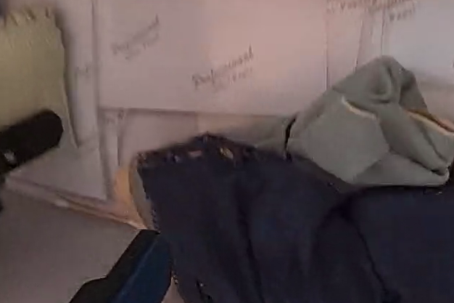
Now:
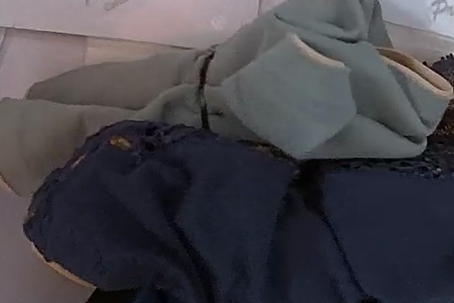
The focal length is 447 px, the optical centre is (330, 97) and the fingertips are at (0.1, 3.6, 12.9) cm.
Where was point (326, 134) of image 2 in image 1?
[366, 165]
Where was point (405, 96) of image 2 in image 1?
[424, 138]
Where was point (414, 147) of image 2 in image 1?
[439, 177]
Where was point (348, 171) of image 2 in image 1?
[383, 190]
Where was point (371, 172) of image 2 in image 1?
[404, 194]
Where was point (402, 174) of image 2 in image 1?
[428, 195]
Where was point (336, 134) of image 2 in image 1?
[373, 164]
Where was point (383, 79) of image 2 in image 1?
[407, 126]
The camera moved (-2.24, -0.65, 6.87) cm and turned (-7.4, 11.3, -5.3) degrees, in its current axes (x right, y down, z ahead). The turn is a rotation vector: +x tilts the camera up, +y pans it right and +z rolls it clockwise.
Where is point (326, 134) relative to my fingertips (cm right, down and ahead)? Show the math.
In image 1: (366, 165)
Lens distortion: small
Corrected for the turn = (366, 165) rotated by (7.4, -11.3, 5.3) degrees = (274, 106)
Parallax in x = 274 - 326 = -52 px
Pixels from centre = 274 - 330 = -56 px
Depth = (focal length * move right - pixels from centre * move ahead) / parallax = (447 * (-2.24) - (-56) * 6.87) / (-52) = (-1001.28 - (-384.72)) / (-52) = -616.56 / (-52) = 11.9 cm
Right of the camera = (x - centre x) * depth / focal length = (326 - 330) * 11.9 / 447 = -0.1 cm
Down from the camera = (y - centre y) * depth / focal length = (134 - 97) * 11.9 / 447 = 1.0 cm
From the fingertips = (right, down, depth) - fingertips = (-0.1, 1.0, 11.9) - (0.1, 3.6, 12.9) = (-0.2, -2.6, -1.0) cm
If I closed now, would that point be between the fingertips? no
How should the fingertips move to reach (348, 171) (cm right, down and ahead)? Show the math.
In image 1: (383, 190)
Lens distortion: small
Corrected for the turn = (383, 190) rotated by (7.4, -11.3, 5.3) degrees = (288, 131)
Parallax in x = 288 - 348 = -60 px
Pixels from centre = 288 - 330 = -42 px
Depth = (focal length * move right - pixels from centre * move ahead) / parallax = (447 * (-2.24) - (-42) * 6.87) / (-60) = (-1001.28 - (-288.54)) / (-60) = -712.74 / (-60) = 11.9 cm
Right of the camera = (x - centre x) * depth / focal length = (348 - 330) * 11.9 / 447 = 0.5 cm
Down from the camera = (y - centre y) * depth / focal length = (171 - 97) * 11.9 / 447 = 2.0 cm
From the fingertips = (right, down, depth) - fingertips = (0.5, 2.0, 11.9) - (0.1, 3.6, 12.9) = (0.4, -1.6, -1.0) cm
If I closed now, would that point be between the fingertips? no
